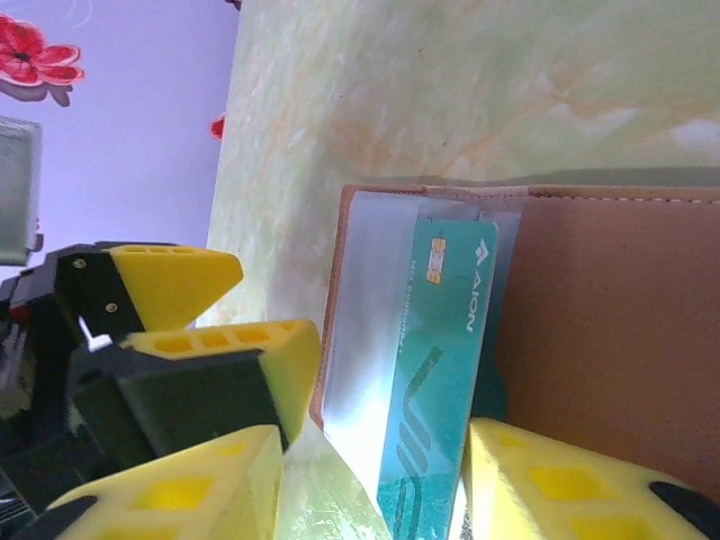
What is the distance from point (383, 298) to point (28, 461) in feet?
0.349

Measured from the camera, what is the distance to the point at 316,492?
200mm

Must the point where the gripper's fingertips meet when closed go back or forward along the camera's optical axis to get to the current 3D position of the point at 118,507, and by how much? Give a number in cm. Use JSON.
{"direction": "back", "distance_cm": 3.1}

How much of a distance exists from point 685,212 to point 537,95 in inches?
1.94

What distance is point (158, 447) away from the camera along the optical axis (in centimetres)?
11.6

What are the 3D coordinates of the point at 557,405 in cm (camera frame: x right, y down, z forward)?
(4.2, 2.9, 9.3)

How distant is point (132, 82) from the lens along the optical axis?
1.812 ft

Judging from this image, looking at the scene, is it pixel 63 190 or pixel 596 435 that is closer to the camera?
pixel 596 435

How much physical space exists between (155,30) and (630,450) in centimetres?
66.1

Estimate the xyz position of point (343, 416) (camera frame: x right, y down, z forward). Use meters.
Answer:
(-0.007, 0.053, 0.158)

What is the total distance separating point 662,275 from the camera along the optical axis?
7.9 cm

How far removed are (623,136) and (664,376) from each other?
0.157 feet

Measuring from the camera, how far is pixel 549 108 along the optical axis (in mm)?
106

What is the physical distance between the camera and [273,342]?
13.5cm

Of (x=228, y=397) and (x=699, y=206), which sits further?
(x=228, y=397)

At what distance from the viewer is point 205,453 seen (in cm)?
7.7

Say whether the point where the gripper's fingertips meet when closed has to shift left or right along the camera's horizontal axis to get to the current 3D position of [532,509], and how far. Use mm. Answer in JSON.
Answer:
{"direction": "right", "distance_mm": 21}

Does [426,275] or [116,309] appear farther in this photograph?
[116,309]

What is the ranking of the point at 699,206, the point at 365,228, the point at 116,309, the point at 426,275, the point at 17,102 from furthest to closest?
the point at 17,102, the point at 116,309, the point at 365,228, the point at 426,275, the point at 699,206

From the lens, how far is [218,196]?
1.678ft

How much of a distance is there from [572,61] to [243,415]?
12.6 centimetres

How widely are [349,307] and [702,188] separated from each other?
110 millimetres

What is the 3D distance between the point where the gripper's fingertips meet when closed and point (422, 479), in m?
0.019

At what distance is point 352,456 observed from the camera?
0.149m

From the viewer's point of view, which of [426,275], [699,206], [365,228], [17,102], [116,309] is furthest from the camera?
[17,102]

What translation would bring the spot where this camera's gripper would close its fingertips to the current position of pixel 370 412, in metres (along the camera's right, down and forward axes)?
(0.001, 0.008, 0.045)

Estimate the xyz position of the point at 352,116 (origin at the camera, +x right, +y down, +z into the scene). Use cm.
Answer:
(-0.5, -7.3, 20.7)
